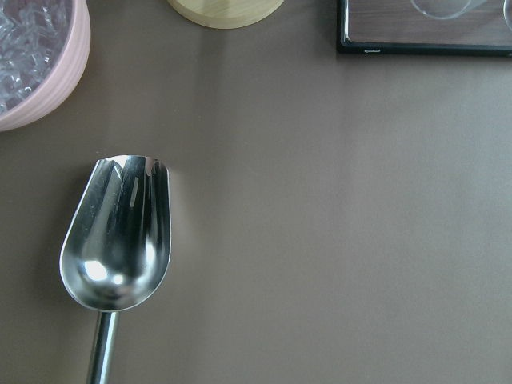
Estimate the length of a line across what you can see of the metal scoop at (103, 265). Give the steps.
Actual span ~ 9.6 cm
Endpoints: (61, 251), (159, 284)
Apparent span = sqrt((159 - 61)**2 + (284 - 251)**2) = 103 px
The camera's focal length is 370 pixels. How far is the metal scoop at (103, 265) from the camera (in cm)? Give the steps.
Distance = focal length * actual span / apparent span = 370 * 9.6 / 103 = 34.5 cm
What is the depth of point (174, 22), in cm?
38.8
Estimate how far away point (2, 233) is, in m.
0.38
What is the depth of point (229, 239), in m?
0.38
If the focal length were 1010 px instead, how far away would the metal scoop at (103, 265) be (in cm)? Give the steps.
Distance = focal length * actual span / apparent span = 1010 * 9.6 / 103 = 94.1 cm
